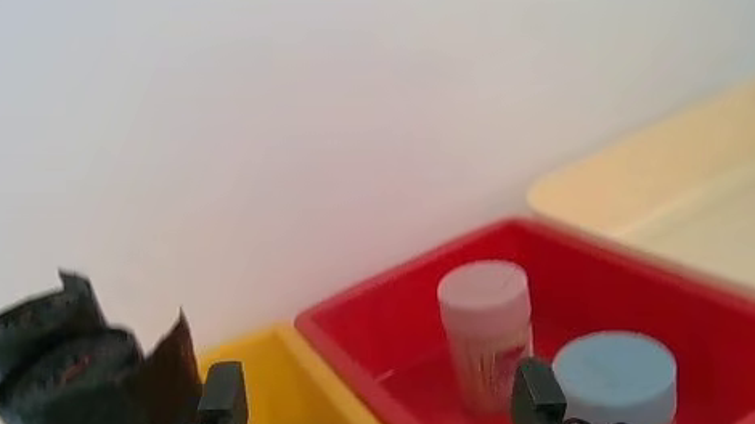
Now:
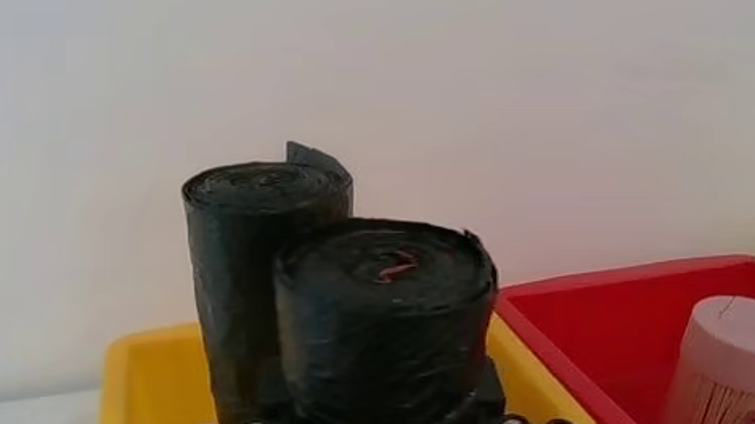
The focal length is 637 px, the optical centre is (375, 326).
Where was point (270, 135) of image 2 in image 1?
[90, 243]
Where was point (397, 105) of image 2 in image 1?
[187, 186]
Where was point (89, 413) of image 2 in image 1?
out of view
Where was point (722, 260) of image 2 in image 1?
[489, 229]
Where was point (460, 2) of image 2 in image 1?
[207, 92]
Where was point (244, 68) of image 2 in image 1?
[48, 199]
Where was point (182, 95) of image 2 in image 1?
[4, 236]
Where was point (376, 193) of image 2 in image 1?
[198, 259]
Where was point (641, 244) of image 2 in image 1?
[447, 226]
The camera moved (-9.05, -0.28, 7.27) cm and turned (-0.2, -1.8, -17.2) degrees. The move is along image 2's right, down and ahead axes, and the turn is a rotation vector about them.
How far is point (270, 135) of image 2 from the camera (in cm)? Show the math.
In image 1: (90, 243)
Lens distortion: small
Corrected for the turn = (90, 243) rotated by (0.2, 1.8, 17.2) degrees = (150, 165)
Shift in x = 150 - 270 = -120 px
Pixels from centre = 150 - 375 = -225 px
Depth = (focal length * move right - pixels from centre * move ahead) / shift = (637 * (-9.05) - (-225) * 7.27) / (-120) = (-5764.85 - (-1635.75)) / (-120) = -4129.1 / (-120) = 34.4 cm
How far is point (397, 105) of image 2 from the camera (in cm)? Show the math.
In image 1: (187, 186)
Lens distortion: small
Corrected for the turn = (187, 186) rotated by (0.2, 1.8, 17.2) degrees = (258, 139)
Shift in x = 258 - 397 = -139 px
Pixels from centre = 258 - 375 = -117 px
Depth = (focal length * move right - pixels from centre * move ahead) / shift = (637 * (-9.05) - (-117) * 7.27) / (-139) = (-5764.85 - (-850.59)) / (-139) = -4914.26 / (-139) = 35.4 cm
